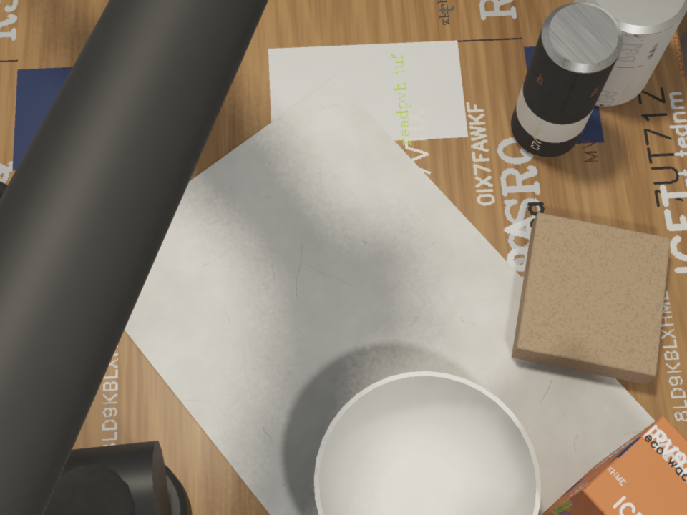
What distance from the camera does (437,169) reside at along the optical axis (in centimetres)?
81.7

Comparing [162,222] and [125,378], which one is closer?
[162,222]

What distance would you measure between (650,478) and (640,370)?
0.170m

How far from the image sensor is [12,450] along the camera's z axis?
284 mm

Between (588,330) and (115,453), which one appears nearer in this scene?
(115,453)

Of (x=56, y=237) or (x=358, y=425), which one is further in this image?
(x=358, y=425)

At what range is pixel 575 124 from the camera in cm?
77.0

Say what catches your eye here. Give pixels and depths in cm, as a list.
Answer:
- can [565, 78]: 71.0 cm

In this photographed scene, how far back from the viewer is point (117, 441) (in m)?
0.742

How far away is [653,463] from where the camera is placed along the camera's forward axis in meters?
0.580

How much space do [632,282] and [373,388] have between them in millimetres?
205

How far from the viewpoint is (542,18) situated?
2.837 ft

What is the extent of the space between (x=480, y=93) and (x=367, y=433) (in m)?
0.284

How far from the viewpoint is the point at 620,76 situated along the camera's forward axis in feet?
2.595

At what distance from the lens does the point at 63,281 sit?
1.008 feet

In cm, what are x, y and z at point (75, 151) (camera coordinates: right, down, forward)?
(-8.1, -3.2, 32.9)

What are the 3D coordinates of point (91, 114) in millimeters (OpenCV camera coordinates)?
(-78, -44, 337)

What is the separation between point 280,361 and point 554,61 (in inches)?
10.85
